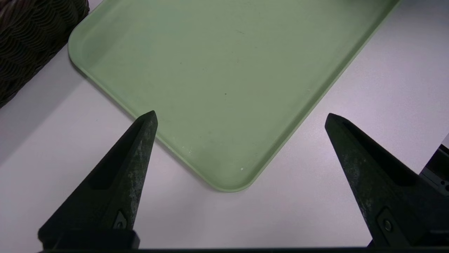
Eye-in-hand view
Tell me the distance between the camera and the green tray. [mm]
265 mm

